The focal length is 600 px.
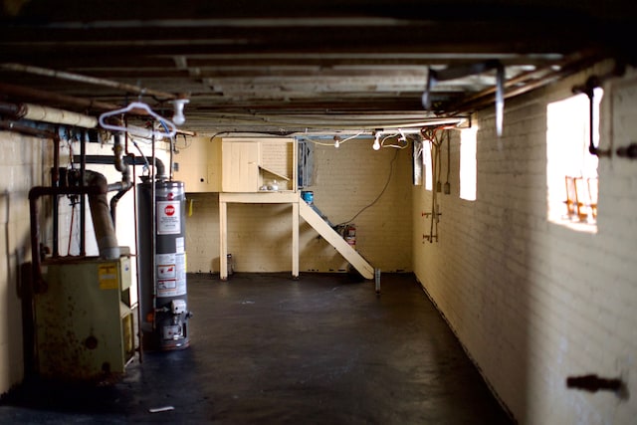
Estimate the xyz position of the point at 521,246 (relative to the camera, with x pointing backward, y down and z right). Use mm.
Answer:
(-4113, 232, 1389)

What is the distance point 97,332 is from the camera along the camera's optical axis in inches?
194

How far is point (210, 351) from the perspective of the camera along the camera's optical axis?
5.95 meters

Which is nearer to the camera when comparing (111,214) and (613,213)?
(613,213)

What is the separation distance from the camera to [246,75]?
353 centimetres

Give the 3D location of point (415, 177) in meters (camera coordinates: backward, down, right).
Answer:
(-9.33, -0.54, 1.51)

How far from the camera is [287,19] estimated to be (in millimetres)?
2480

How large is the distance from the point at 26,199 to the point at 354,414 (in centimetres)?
318

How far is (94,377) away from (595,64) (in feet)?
14.3

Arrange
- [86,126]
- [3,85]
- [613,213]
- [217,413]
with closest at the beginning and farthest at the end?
[613,213] → [3,85] → [217,413] → [86,126]

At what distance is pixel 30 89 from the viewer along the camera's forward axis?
12.1 ft

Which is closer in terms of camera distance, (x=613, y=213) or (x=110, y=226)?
(x=613, y=213)

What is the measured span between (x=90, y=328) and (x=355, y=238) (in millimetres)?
6060

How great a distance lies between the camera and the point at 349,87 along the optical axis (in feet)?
13.2

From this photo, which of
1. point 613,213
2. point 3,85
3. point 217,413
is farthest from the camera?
point 217,413

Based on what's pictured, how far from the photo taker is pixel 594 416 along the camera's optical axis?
293 centimetres

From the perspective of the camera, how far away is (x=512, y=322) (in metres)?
4.29

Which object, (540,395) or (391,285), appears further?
(391,285)

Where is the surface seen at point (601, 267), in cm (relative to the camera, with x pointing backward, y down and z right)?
(-290, 26, 137)

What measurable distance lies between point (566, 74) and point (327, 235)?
6678mm

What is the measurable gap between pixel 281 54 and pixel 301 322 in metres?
4.58

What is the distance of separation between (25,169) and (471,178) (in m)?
4.20

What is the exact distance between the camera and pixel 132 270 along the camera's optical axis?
25.4 feet
